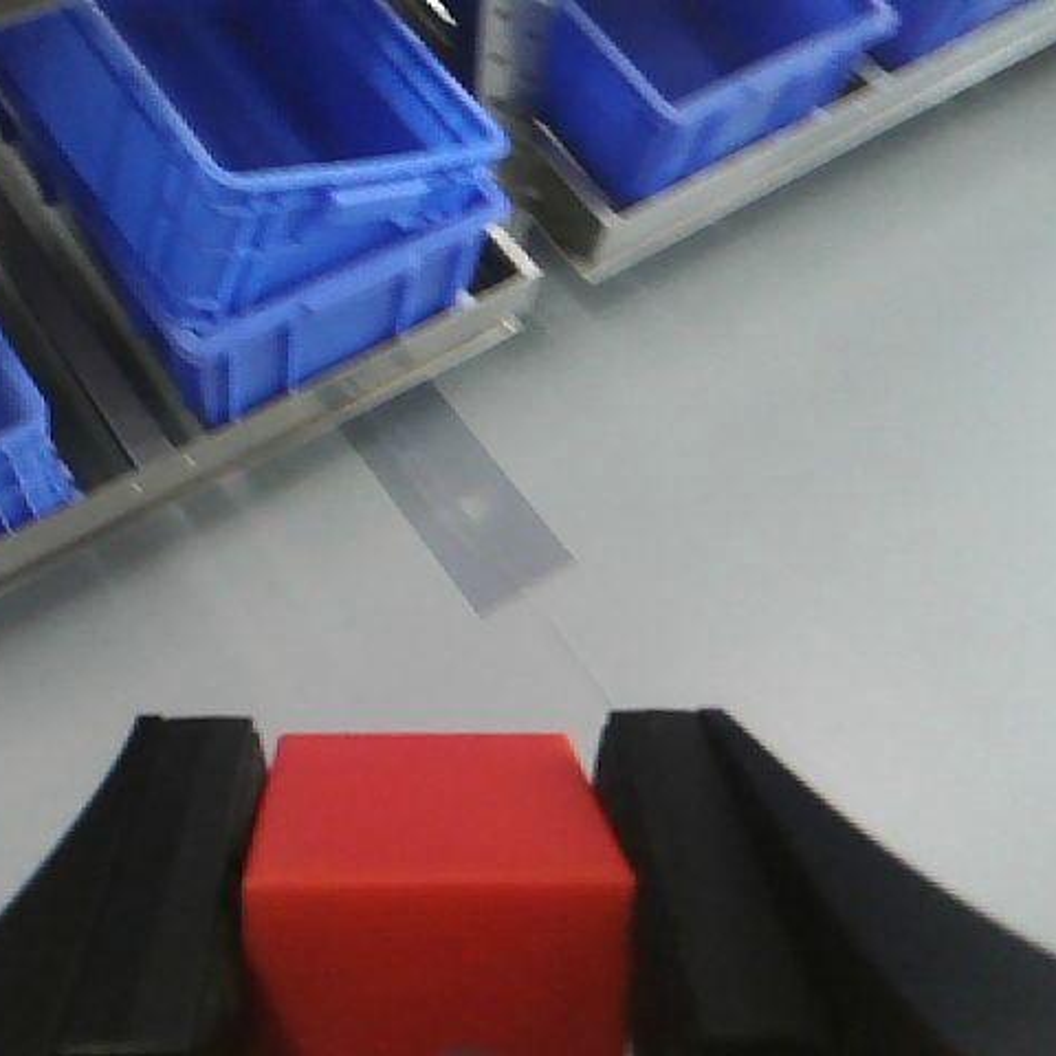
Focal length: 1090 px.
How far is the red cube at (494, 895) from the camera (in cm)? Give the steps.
True span: about 3.6 cm
Edge pixels: (245, 895), (632, 895)
Apparent span = 632 - 245 = 387 px
Distance from the camera = focal length * true span / apparent span = 1090 * 3.6 / 387 = 10.1 cm
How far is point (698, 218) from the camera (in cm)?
133.9
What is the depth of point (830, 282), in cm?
150.5
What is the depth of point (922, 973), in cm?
7.6
